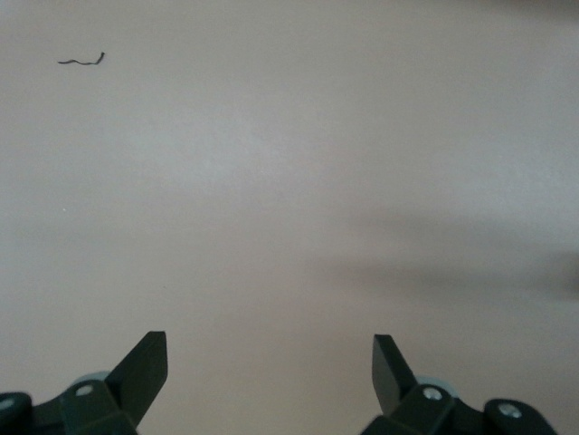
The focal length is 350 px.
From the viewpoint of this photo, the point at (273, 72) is 58 centimeters away.
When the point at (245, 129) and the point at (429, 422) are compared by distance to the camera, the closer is the point at (429, 422).
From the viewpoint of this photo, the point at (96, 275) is 65 centimeters away.
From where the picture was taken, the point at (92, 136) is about 62 centimeters away.
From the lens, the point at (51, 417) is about 10 centimeters away.
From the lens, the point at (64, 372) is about 67 centimeters away.
